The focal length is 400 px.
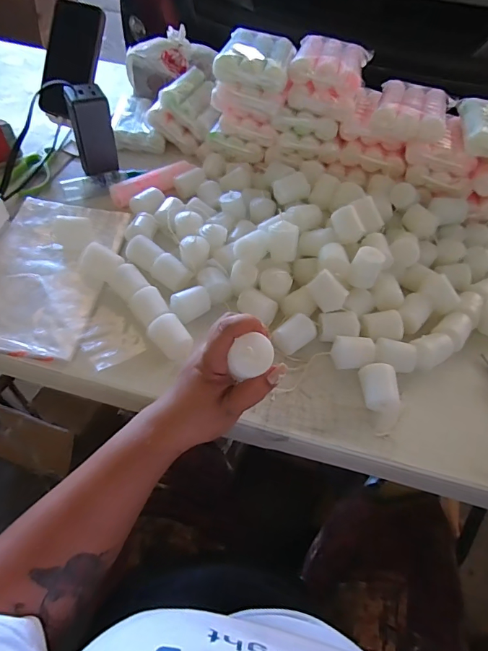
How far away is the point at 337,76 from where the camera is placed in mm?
573

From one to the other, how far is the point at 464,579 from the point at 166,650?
1.085 metres

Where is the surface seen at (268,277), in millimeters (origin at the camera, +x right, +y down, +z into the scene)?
(30, -60, 504)

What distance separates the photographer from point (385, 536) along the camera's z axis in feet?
1.729

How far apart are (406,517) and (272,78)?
0.628m

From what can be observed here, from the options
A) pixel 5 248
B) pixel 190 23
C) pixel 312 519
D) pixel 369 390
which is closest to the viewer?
pixel 369 390

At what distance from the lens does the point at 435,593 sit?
1.527ft

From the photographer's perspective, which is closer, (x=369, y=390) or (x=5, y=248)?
(x=369, y=390)

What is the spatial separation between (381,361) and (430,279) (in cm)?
15.5

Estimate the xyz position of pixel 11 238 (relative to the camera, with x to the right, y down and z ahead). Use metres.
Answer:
(-0.312, -0.117, 0.541)

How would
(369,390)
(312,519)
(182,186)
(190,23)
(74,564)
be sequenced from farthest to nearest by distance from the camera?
(190,23) → (312,519) → (182,186) → (369,390) → (74,564)

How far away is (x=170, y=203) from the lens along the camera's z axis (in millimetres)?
593

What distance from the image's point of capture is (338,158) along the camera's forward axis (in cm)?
65.2

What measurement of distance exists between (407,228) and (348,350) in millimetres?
235

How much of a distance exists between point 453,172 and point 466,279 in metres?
0.172

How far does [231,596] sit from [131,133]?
69.3cm

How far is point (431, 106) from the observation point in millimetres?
599

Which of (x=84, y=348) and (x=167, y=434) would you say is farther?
(x=84, y=348)

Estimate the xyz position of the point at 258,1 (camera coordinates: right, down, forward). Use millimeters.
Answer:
(38, -868, 1080)

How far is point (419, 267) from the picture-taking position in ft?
1.804

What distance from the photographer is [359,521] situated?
552mm

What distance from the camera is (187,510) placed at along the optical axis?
504 mm
